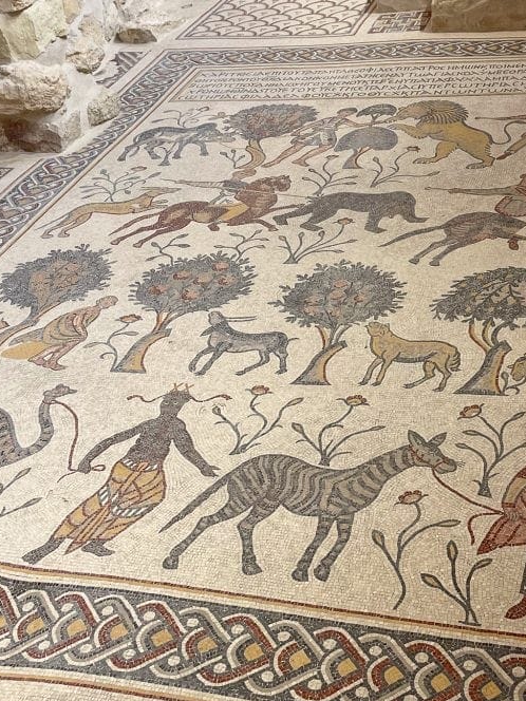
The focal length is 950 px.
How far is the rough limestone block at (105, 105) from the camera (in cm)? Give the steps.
Edges: (102, 89), (102, 124)
True span ≈ 15.2 cm
Span in pixels = 124 - 89 = 35 px
Distance from the camera = focal length · true span / span in pixels = 950 · 15.2 / 35 = 412.6 cm
